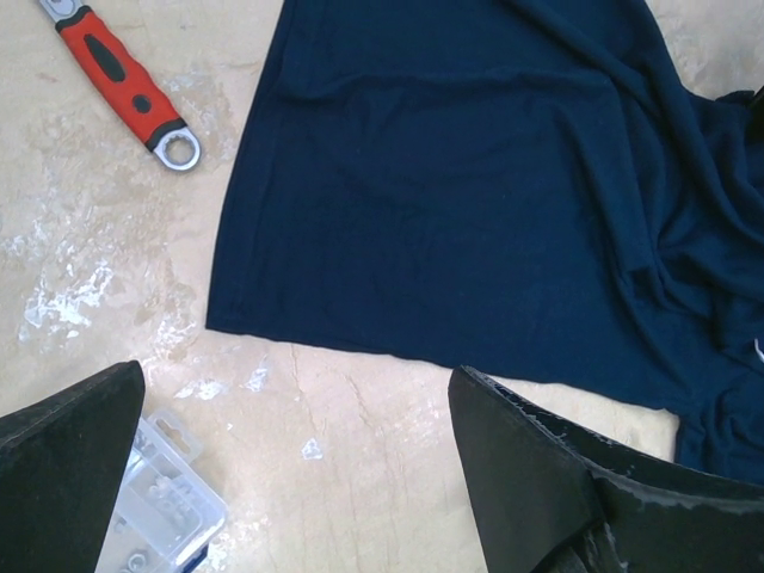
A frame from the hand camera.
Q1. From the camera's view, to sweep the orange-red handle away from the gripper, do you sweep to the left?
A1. Yes.

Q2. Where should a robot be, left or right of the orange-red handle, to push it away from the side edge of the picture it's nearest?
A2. Left.

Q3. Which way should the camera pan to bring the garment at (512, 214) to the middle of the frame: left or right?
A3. Right.

